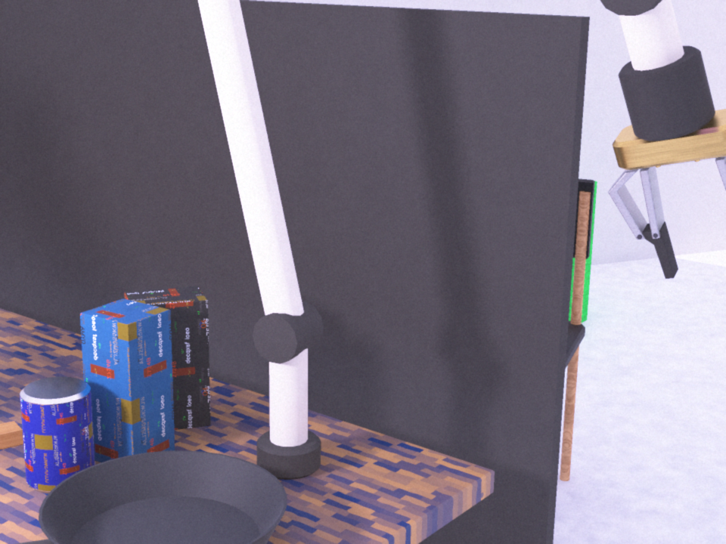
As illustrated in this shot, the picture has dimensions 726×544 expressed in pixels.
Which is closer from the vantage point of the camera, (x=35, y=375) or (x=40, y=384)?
(x=40, y=384)

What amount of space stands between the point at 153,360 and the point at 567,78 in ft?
1.848

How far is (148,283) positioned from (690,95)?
106.7 cm

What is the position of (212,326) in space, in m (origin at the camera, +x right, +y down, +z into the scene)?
(-0.230, 0.083, 1.701)

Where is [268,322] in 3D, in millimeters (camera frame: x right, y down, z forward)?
(-103, 54, 1204)

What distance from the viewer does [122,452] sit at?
125.4 centimetres

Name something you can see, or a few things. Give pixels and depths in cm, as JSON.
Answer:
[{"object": "box", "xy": [128, 378], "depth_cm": 122.0}]

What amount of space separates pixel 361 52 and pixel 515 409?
492 millimetres

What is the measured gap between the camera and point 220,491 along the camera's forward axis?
1.187 meters

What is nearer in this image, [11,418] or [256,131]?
[256,131]

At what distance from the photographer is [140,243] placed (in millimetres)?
1765

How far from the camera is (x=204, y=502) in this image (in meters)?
1.181

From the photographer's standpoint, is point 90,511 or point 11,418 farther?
point 11,418

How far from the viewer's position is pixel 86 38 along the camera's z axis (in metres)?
1.743

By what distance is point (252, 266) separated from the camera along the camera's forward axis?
1.621m

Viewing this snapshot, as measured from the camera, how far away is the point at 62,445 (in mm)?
1187

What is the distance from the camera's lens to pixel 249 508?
1159mm

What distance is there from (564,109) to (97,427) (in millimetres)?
642
